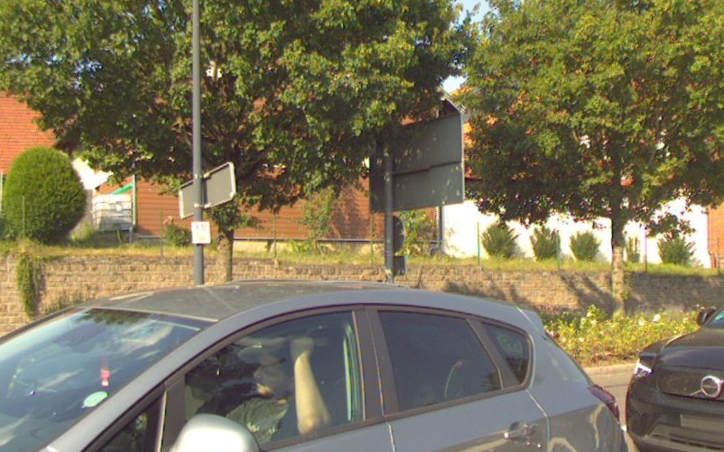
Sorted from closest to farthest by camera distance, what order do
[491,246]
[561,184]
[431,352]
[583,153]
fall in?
[431,352] → [561,184] → [583,153] → [491,246]

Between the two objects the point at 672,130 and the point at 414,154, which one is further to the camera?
the point at 672,130

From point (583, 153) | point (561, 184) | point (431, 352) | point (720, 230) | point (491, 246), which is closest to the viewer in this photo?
point (431, 352)

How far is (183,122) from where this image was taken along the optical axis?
55.0 ft

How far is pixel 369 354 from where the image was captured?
3262 mm

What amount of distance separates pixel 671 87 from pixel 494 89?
4.26 metres

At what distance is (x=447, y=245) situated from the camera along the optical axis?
3028cm

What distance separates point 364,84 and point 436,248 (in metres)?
18.4

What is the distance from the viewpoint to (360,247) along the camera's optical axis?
28.8m

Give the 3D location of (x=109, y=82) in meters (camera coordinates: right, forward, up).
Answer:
(-3.45, 12.19, 1.88)

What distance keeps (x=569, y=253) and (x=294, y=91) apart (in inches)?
876

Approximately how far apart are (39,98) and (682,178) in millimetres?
13629

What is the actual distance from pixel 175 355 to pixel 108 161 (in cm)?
1120

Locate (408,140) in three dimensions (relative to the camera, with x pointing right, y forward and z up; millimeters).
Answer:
(710, 14122, 1282)

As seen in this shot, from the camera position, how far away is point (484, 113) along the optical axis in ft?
70.4

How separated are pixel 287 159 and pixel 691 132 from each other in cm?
907

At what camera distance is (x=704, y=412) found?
633 cm

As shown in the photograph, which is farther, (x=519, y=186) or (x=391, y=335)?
(x=519, y=186)

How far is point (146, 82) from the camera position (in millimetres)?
12948

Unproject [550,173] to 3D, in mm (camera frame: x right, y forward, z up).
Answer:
(3813, 18543, 1013)

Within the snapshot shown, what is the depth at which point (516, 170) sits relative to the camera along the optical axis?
1851 cm

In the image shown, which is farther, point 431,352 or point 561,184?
point 561,184

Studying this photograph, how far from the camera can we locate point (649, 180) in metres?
18.3
